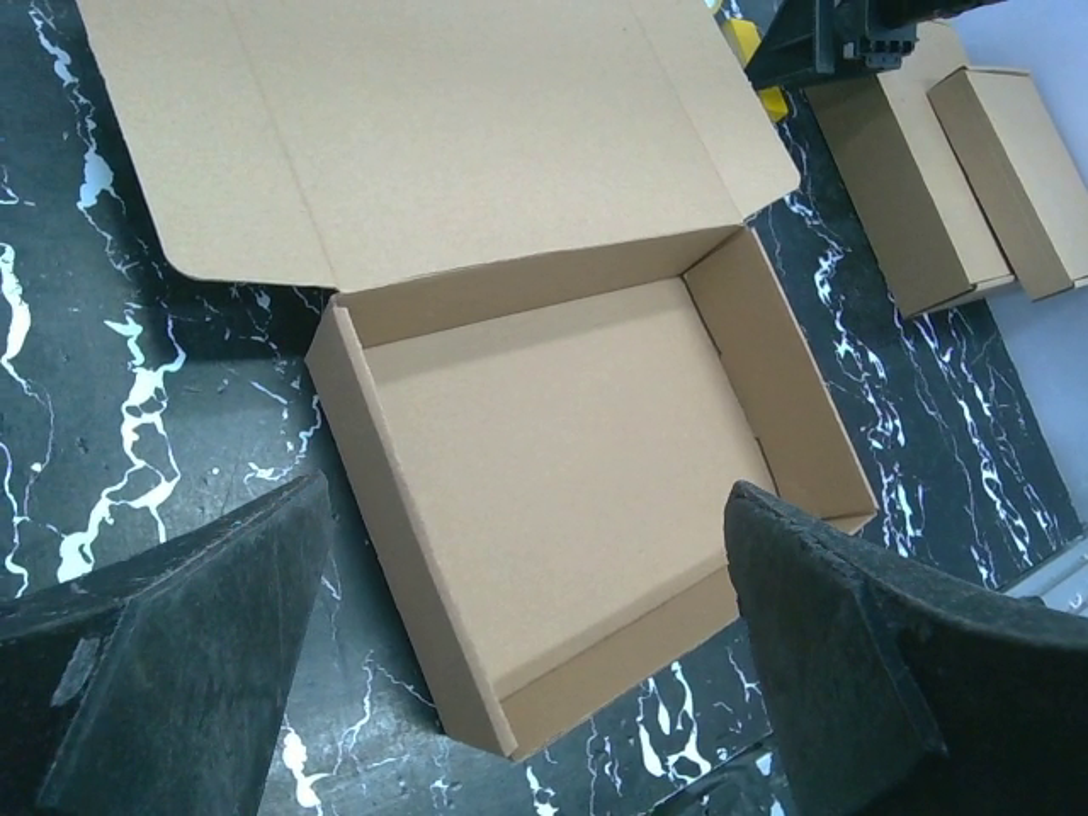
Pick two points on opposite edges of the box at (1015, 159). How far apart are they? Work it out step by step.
True size ~ 19.7 cm
Endpoints: (971, 68), (1076, 284)
Apparent size = sqrt((1076 - 971)**2 + (284 - 68)**2) = 240 px
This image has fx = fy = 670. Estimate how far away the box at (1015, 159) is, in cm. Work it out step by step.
Distance = focal length * true size / apparent size = 670 * 19.7 / 240 = 55.0 cm
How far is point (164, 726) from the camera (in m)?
0.084
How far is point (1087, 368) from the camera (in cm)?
61.5
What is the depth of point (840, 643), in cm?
9.2
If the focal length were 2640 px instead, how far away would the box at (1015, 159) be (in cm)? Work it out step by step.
Distance = focal length * true size / apparent size = 2640 * 19.7 / 240 = 216.7 cm
